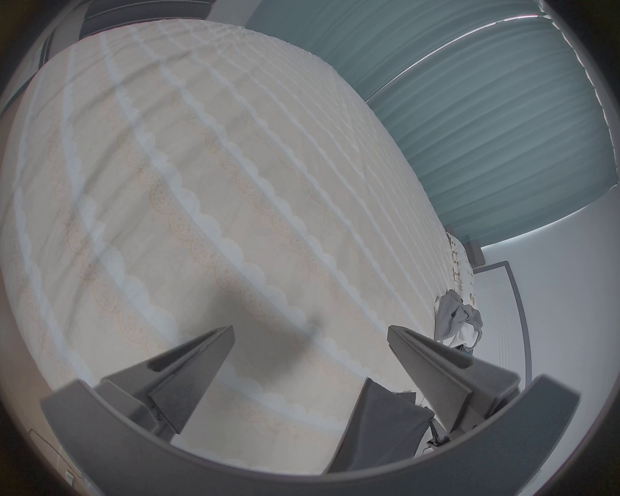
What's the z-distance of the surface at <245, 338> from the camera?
12.1 centimetres
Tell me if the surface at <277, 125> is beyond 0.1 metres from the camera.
yes
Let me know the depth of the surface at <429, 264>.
50.1 centimetres
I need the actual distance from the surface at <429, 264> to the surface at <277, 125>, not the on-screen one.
59.5 centimetres
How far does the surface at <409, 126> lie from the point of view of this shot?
100.8 centimetres
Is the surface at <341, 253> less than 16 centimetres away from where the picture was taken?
no
